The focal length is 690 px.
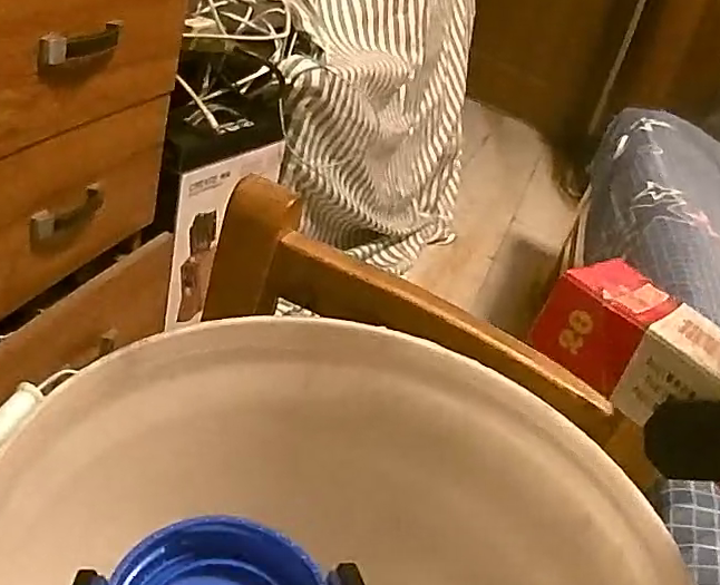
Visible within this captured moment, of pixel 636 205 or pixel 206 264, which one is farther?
pixel 206 264

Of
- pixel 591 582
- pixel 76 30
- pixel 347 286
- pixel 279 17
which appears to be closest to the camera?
pixel 591 582

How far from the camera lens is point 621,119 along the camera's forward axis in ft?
3.837

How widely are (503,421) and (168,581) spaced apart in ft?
0.575

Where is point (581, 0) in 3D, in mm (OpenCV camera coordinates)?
(845, -1091, 2285)

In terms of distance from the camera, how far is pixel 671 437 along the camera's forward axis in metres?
0.139

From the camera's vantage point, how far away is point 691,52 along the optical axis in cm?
180.0

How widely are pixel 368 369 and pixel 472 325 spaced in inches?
3.11

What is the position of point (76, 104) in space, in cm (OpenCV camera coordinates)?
(-24.9, -18.3, 57.9)

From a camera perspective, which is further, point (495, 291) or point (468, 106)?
point (468, 106)

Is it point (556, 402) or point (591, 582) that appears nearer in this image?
point (591, 582)

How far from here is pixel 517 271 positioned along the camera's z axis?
1560mm

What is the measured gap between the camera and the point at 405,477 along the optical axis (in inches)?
10.92

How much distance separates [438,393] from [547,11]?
2.446 meters

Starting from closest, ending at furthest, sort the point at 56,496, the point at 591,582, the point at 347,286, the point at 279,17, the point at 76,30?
the point at 56,496
the point at 591,582
the point at 347,286
the point at 76,30
the point at 279,17

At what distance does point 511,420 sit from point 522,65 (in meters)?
2.462

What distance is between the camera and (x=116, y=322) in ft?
2.575

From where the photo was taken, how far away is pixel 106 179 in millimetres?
680

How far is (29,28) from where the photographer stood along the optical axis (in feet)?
1.563

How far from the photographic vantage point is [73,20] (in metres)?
0.520

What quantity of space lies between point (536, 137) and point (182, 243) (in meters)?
1.925

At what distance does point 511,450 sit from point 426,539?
0.057 metres

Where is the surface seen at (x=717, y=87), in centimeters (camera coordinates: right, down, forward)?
(108.0, -65.0, 179.4)
